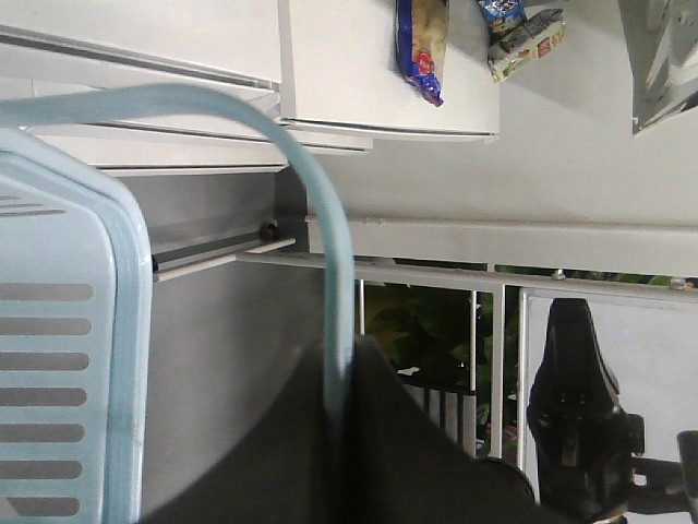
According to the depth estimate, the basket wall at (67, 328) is 25.9 centimeters from the camera.
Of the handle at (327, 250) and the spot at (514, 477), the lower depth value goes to the handle at (327, 250).
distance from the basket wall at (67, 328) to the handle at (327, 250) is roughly 20.7 centimeters
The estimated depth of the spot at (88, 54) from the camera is 27.9 centimeters.
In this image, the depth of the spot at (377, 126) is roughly 60.5 centimeters.
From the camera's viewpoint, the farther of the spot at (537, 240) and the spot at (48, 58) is the spot at (537, 240).
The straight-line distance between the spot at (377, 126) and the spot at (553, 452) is 37.9 centimeters.
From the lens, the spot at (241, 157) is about 124.8 centimeters away.
